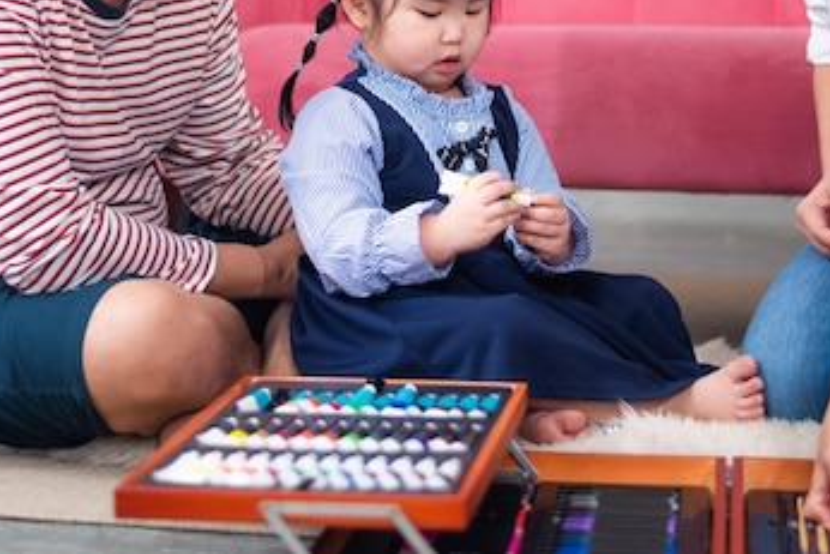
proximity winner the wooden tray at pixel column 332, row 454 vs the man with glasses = the wooden tray
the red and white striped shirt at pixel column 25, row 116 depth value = 2.44 m
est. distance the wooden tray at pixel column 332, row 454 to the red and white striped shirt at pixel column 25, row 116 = 0.61 m
